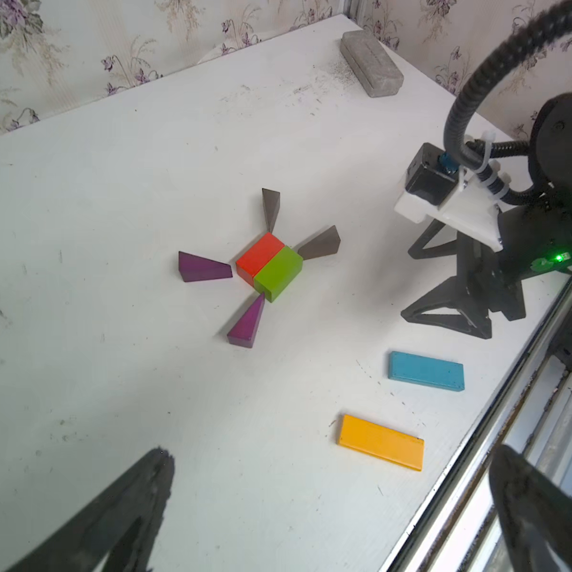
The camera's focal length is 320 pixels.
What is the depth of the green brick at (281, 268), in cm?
38.6
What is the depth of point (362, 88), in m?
0.637
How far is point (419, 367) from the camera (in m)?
0.382
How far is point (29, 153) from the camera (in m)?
0.444
